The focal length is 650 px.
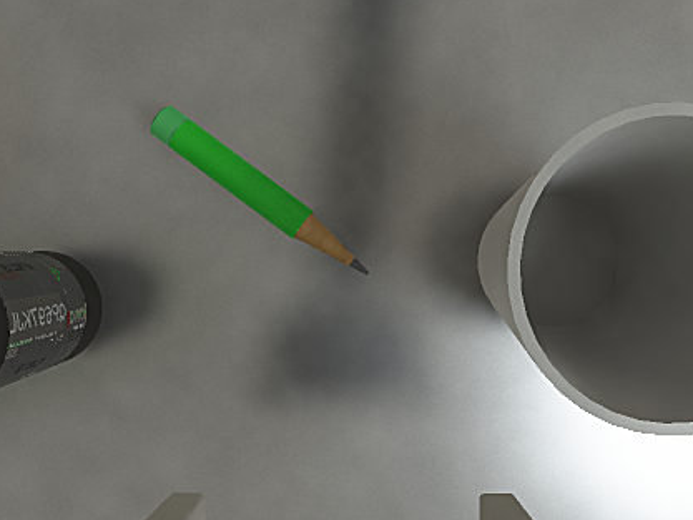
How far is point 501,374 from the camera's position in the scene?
9.70 inches

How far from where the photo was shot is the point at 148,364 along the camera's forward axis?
0.247m

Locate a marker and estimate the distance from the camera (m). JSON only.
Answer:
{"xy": [246, 183], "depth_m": 0.233}

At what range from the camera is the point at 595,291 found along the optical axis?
241mm

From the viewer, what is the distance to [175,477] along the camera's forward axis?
0.248 m

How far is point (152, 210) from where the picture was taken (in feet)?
0.807

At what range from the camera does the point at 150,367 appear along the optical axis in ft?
0.812

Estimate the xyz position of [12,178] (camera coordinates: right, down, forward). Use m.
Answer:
(-0.125, -0.030, 0.246)

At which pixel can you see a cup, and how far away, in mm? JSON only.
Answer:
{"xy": [665, 268], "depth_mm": 211}

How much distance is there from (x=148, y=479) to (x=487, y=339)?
0.457ft

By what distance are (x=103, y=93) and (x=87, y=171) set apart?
3.0 centimetres

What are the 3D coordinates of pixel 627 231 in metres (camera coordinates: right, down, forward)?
(0.101, -0.010, 0.230)

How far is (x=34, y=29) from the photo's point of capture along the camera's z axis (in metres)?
0.245

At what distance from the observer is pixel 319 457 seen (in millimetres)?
248
